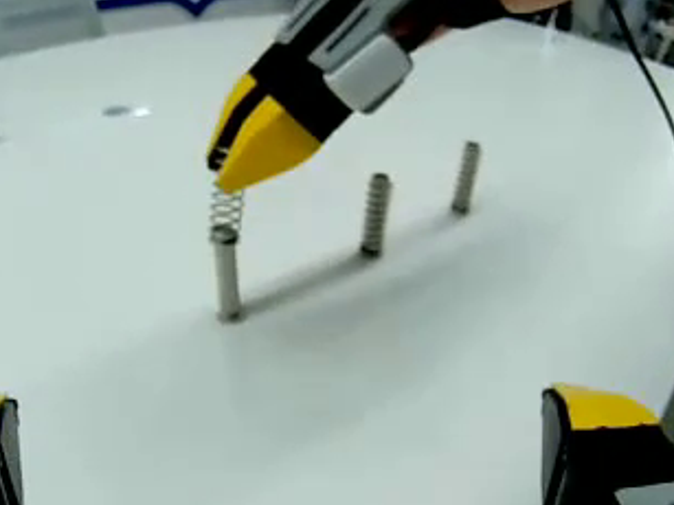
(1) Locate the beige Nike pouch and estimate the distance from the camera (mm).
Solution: not found
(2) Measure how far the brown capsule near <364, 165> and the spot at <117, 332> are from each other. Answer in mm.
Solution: brown capsule not found
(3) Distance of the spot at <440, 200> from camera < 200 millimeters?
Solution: nope
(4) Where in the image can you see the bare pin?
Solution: <229, 284>
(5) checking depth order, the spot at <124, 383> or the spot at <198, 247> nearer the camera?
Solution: spot at <124, 383>
